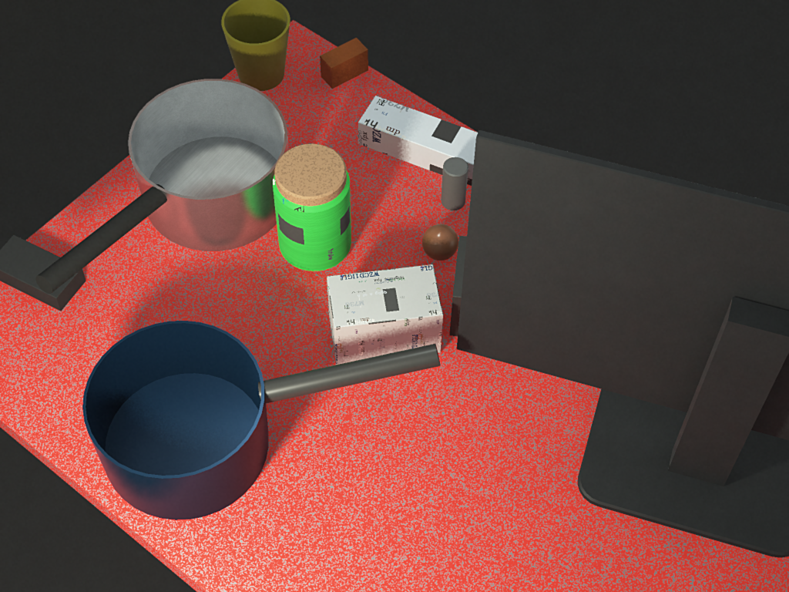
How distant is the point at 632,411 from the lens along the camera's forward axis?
4.405 ft

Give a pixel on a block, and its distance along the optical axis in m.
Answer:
(344, 62), 1.575 m

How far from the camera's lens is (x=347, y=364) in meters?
1.256

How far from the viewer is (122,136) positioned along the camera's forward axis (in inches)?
101.30

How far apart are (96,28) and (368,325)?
162.9 centimetres

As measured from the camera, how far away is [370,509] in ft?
4.233

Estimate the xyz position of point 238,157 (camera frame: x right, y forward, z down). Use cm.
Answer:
(-17.9, 153.0, -15.9)

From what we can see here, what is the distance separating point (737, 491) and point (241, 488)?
0.481 metres

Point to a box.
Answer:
[384, 312]

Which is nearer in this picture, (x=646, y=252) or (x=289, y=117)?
(x=646, y=252)

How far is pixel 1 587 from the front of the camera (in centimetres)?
205.9

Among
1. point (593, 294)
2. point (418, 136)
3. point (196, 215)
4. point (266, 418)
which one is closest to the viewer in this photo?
point (593, 294)

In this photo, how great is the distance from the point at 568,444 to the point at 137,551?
3.248 feet

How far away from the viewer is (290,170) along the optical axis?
1.359 metres

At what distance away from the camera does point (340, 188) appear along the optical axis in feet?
4.440

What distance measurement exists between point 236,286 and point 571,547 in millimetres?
453

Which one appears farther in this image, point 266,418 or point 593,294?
point 266,418

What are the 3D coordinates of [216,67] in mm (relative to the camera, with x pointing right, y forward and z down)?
(-357, 2677, -459)

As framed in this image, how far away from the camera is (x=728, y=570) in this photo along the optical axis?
1259 mm
